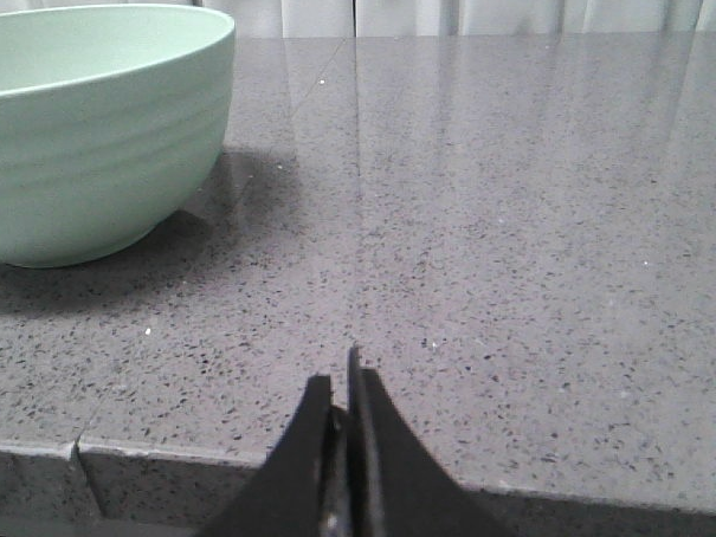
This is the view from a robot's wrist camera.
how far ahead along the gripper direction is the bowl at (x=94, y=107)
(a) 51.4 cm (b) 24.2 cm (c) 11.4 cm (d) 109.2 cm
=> (c)
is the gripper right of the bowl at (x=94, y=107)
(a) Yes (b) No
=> (a)
